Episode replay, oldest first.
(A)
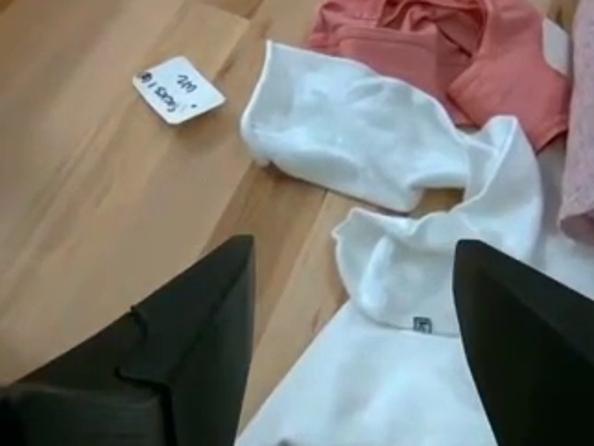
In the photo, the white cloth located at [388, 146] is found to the right of the gripper.
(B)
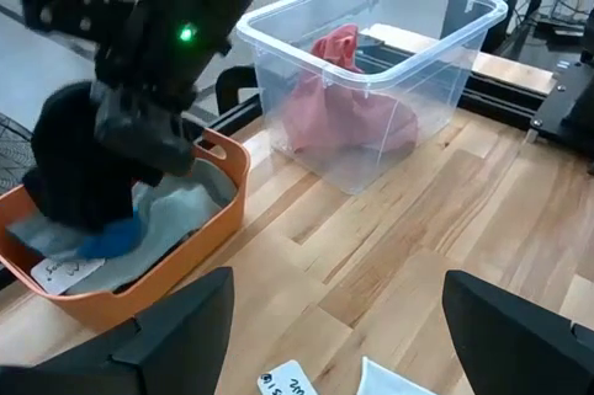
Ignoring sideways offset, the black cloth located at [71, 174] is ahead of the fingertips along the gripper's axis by 19 cm.
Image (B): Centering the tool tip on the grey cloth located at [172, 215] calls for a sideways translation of 12 cm to the left.
